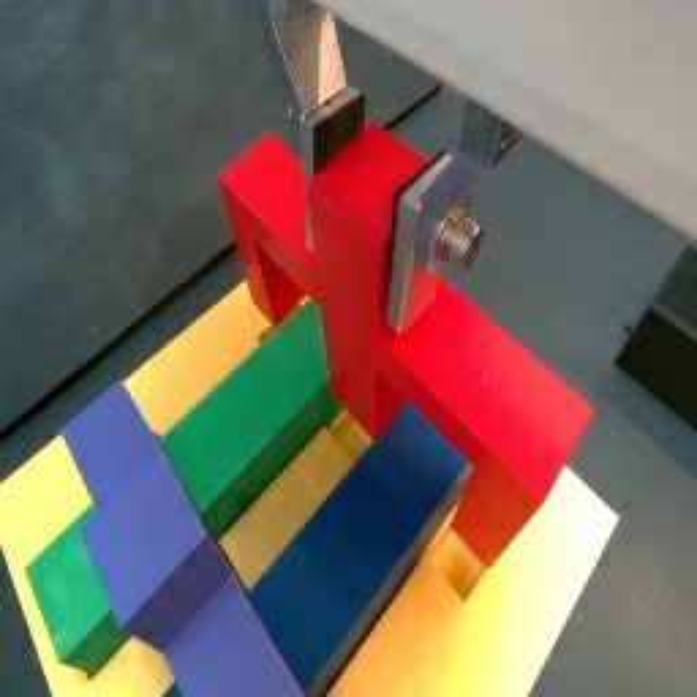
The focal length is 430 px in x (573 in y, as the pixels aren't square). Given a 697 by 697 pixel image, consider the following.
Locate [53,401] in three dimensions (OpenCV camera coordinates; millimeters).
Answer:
(-211, 28, 311)

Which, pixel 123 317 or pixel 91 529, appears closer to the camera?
pixel 91 529

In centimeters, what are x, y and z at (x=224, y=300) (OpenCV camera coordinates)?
(-7.5, -2.5, 27.7)

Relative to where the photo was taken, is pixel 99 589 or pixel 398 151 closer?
pixel 398 151

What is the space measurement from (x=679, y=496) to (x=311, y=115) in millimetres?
292

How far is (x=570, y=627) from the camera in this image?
23.6 centimetres

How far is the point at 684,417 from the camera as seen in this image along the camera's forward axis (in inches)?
11.51

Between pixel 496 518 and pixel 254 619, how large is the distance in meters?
0.09

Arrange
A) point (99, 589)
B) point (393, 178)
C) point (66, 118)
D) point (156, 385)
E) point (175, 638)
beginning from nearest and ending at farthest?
point (393, 178) < point (175, 638) < point (99, 589) < point (156, 385) < point (66, 118)

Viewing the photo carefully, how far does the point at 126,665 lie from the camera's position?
0.18m

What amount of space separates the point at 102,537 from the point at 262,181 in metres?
0.12

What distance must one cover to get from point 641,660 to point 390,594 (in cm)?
14.9

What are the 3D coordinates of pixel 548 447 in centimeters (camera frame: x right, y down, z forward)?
(6.2, 2.2, 12.7)

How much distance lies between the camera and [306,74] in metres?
0.12

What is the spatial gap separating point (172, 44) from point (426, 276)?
0.31 metres

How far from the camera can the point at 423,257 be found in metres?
0.11

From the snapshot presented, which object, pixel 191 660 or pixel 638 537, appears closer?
pixel 191 660

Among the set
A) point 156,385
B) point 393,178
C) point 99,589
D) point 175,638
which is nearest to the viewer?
point 393,178

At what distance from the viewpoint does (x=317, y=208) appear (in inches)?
5.27

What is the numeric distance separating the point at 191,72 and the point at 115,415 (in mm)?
247

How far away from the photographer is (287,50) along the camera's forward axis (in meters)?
0.12

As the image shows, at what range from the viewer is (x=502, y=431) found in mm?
129

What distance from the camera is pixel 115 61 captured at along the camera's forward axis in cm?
31.7
